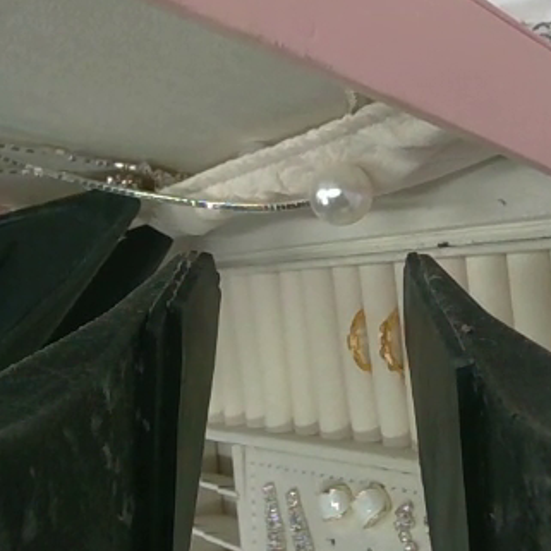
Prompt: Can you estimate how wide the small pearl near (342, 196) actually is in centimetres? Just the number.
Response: 1.6

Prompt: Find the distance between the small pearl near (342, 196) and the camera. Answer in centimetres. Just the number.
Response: 18.0

